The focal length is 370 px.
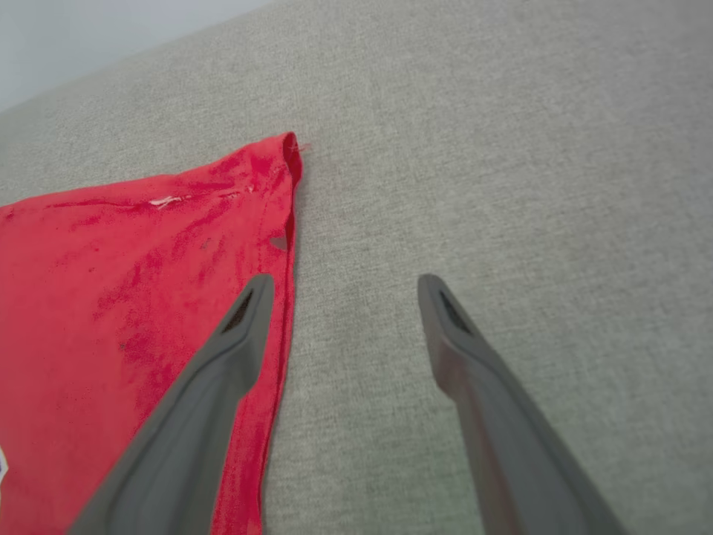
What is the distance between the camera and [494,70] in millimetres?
192

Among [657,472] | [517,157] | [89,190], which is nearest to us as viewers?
[657,472]

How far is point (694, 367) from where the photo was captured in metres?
0.123

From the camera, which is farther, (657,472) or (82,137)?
(82,137)

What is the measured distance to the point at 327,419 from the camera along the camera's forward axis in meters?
0.137

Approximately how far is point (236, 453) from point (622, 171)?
19.4 cm

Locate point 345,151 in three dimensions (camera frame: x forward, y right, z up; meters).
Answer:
(0.186, -0.006, 0.060)

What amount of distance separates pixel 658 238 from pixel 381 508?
0.144m

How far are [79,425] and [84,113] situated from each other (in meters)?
0.245

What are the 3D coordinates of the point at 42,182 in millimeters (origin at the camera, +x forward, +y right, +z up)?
(236, -219, 59)

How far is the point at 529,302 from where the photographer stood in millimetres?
140

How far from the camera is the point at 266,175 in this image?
0.579ft

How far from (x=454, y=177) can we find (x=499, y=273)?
0.050 metres

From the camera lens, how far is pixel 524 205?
156 millimetres

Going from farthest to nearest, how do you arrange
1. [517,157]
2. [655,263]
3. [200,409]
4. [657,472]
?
[517,157]
[655,263]
[657,472]
[200,409]

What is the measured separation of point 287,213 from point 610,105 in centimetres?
16.0

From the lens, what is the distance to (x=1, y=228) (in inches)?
8.65

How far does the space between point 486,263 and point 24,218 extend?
0.914 feet

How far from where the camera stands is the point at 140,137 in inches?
9.05

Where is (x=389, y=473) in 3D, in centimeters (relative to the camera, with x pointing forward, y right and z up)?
(12.7, 1.2, -7.3)

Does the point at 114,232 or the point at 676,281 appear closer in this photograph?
the point at 676,281

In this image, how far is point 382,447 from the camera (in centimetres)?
13.1

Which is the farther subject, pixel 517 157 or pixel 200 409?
pixel 517 157
